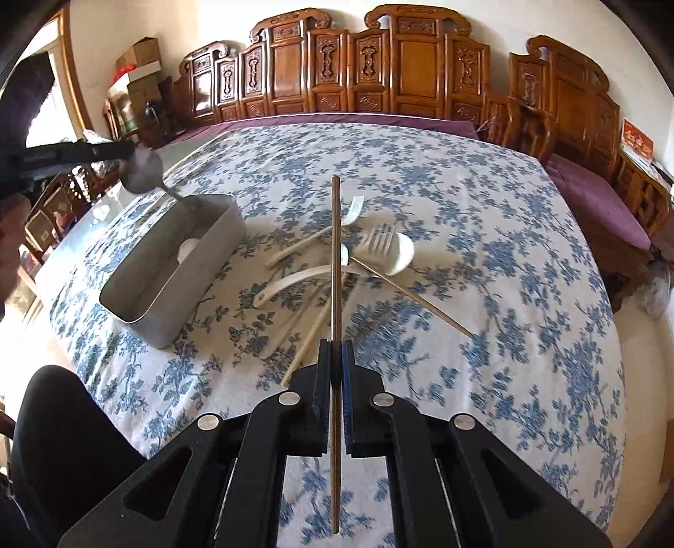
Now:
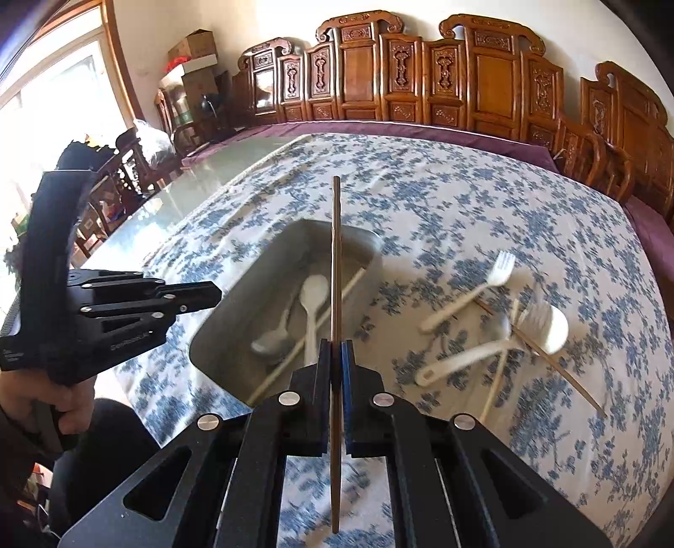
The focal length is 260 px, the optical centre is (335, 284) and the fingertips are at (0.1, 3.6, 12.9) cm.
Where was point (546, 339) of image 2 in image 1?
[394, 265]
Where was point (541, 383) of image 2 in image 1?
[387, 306]
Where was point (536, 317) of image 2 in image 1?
[380, 246]
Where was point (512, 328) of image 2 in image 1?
[350, 255]
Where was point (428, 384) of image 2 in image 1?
[260, 305]
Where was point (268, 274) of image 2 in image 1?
[162, 241]
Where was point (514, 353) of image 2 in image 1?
[354, 278]
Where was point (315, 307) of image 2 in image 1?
[183, 260]
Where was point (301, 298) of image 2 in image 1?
[178, 256]
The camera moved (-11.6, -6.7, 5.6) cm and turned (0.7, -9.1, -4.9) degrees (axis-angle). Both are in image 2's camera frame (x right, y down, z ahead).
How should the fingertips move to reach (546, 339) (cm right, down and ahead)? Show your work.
Same point in image 1: (394, 265)
Lens distortion: too large to triangulate
Estimated depth ≈ 19.6 cm
Right of the camera ≈ 21.5 cm
Down from the camera ≈ 5.6 cm
Offset = (right, down, depth) − fingertips = (21.5, 5.6, 19.6) − (0.1, 3.6, 12.9) = (21.4, 2.0, 6.7) cm
Would the fingertips close on that exact spot? no
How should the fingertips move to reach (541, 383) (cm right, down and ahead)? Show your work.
Same point in image 1: (387, 306)
Lens distortion: too large to triangulate
Estimated depth ≈ 18.0 cm
Right of the camera ≈ 20.2 cm
Down from the camera ≈ 9.7 cm
Offset = (right, down, depth) − fingertips = (20.2, 9.7, 18.0) − (0.1, 3.6, 12.9) = (20.1, 6.1, 5.1) cm
Would the fingertips close on that exact spot? no
